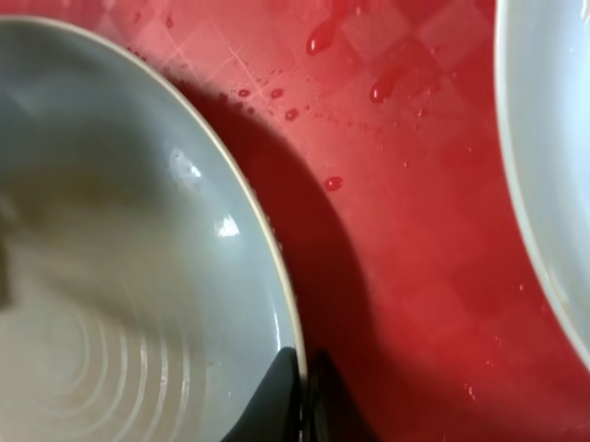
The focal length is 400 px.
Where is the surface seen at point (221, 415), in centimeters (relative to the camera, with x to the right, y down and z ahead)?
(-1.9, 5.1, 10.4)

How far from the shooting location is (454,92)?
8.7 cm

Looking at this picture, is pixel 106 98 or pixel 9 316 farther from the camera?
pixel 9 316

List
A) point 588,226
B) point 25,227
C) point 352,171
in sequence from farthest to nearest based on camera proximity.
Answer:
point 25,227, point 352,171, point 588,226

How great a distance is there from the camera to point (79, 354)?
120mm

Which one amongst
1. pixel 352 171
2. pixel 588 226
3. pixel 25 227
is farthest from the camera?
pixel 25 227

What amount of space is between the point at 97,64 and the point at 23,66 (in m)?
0.03

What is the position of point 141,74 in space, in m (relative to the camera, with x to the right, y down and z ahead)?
(-0.039, -0.037, 0.101)

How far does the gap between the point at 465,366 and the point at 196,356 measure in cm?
6.7

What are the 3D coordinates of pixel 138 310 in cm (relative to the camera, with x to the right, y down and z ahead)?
(-4.4, 2.5, 11.2)

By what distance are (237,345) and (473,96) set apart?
0.267 ft

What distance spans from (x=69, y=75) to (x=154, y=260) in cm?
5.7

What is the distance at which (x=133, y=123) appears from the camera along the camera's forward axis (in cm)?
10.7

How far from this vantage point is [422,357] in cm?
9.3

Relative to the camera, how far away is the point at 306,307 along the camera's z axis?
10.1 centimetres

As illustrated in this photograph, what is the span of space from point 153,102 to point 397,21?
2.48 inches

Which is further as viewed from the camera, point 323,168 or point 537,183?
point 323,168

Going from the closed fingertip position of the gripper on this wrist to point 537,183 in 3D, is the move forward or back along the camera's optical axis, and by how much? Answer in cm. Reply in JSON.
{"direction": "back", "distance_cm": 1.9}

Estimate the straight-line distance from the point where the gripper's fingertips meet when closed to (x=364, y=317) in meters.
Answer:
0.02

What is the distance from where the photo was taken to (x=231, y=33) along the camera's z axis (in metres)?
0.10

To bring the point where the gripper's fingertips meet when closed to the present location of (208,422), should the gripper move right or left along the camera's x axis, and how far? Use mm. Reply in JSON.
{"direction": "left", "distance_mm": 25}

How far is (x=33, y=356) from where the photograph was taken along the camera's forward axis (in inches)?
5.01

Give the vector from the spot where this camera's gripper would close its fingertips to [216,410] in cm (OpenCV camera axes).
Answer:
(-2.2, 1.5, 1.0)

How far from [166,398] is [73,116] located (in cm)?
8.4

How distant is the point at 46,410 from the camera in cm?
12.6

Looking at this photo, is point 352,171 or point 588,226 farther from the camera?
point 352,171

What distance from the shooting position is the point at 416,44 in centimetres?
8.9
